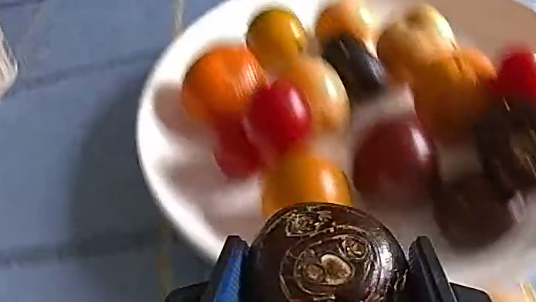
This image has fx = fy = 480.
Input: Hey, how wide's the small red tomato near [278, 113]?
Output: 3.0 centimeters.
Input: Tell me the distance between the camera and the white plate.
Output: 21.5 centimeters.
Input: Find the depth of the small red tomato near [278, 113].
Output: 20.2 centimeters.
